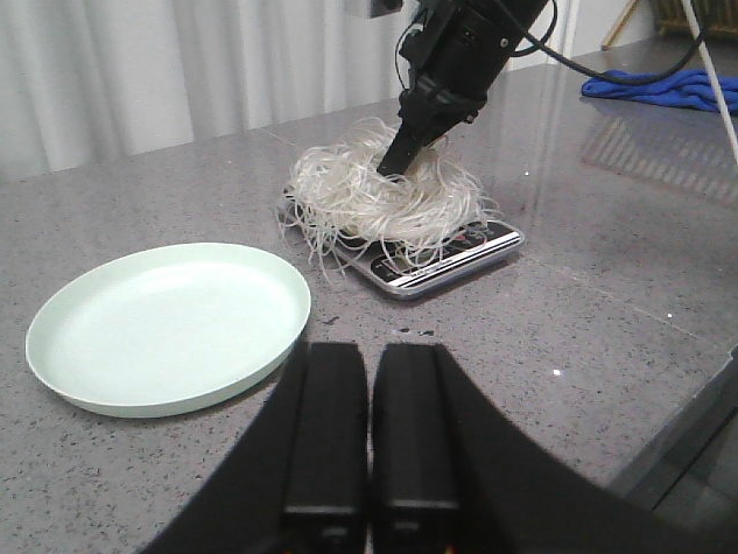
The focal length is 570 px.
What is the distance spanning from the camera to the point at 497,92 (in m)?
0.969

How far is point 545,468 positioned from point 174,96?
739mm

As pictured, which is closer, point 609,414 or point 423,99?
point 609,414

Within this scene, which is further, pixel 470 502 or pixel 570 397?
pixel 570 397

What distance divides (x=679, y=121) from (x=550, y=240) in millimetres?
459

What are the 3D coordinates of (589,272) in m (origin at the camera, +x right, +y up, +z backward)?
(0.183, 0.004, -0.477)

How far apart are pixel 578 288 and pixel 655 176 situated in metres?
0.285

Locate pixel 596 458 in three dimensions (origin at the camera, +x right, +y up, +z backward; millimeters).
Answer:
(122, -98, -314)

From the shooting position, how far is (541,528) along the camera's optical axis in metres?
0.063

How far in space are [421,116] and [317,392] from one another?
0.341 m

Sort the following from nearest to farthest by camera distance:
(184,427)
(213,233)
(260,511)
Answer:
(260,511), (184,427), (213,233)

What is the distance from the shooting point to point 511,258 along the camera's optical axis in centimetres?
49.7

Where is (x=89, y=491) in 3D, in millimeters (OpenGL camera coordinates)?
(-141, -108, -296)

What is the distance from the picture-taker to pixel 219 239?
52.3 centimetres

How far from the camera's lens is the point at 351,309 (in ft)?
1.408

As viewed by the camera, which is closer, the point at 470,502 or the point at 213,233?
the point at 470,502

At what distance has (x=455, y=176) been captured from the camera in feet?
1.519

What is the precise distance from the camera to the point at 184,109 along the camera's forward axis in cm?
73.0

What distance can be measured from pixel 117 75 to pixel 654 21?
1.267 metres

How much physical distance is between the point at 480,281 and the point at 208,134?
0.493m

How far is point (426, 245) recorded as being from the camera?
0.442 m

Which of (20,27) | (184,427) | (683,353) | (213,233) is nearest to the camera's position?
(184,427)

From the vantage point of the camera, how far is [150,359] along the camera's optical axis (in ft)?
1.238
